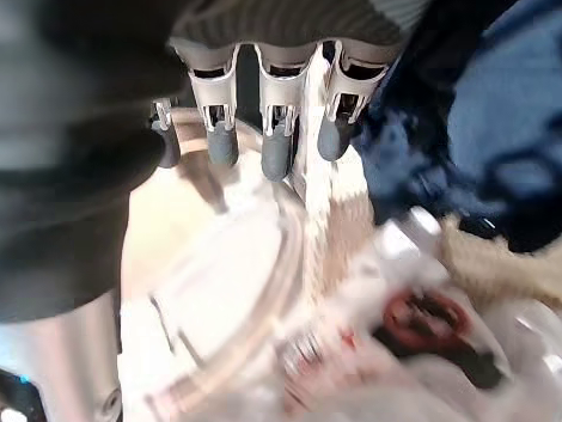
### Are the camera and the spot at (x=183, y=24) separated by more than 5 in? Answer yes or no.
no

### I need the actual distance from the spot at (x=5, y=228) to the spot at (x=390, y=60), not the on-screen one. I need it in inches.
3.9 in

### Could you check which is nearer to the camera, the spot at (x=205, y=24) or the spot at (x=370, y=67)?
the spot at (x=205, y=24)

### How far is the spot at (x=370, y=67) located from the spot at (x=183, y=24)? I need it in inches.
2.4 in

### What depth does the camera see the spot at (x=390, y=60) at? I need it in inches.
4.3 in

